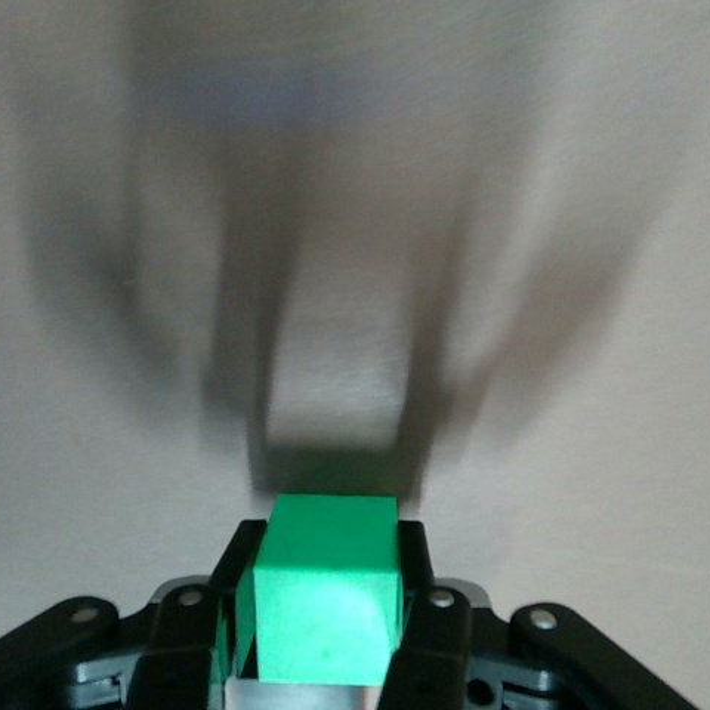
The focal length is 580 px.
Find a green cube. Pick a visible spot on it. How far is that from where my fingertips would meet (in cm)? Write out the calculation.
Where the fingertips would meet: pixel (331, 578), depth: about 16.4 cm
Green cube: pixel (329, 590), depth: about 12.8 cm
Ahead = object depth - fingertip depth = 12.8 - 16.4 = -3.6 cm
Right of the fingertips: about 0.2 cm
Down from the fingertips: about -1.1 cm
Distance = sqrt(ahead^2 + right^2 + down^2) = sqrt((-3.6)^2 + 0.2^2 + (-1.1)^2) = 3.8 cm
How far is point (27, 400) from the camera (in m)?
0.160
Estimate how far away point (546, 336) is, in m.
0.140
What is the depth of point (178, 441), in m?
0.164
